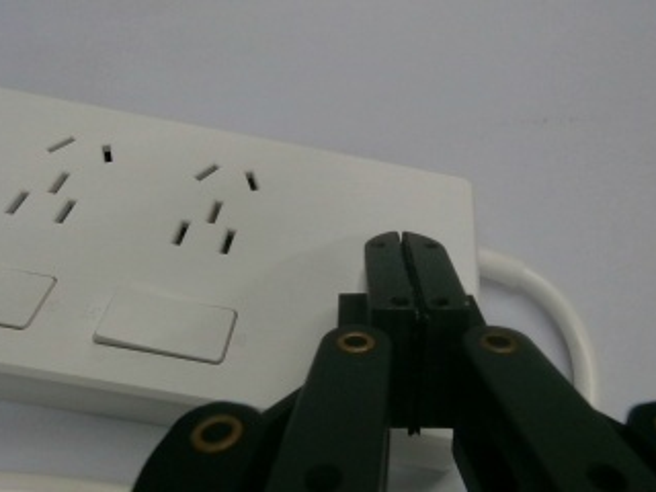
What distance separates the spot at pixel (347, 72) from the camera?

21.7 cm

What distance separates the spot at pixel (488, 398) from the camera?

6.0 cm

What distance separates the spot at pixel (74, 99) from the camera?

18.9 cm

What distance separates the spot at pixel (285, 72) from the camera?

21.3 cm

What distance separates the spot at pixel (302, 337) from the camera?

10.8 cm

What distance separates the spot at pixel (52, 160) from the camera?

13.3 cm

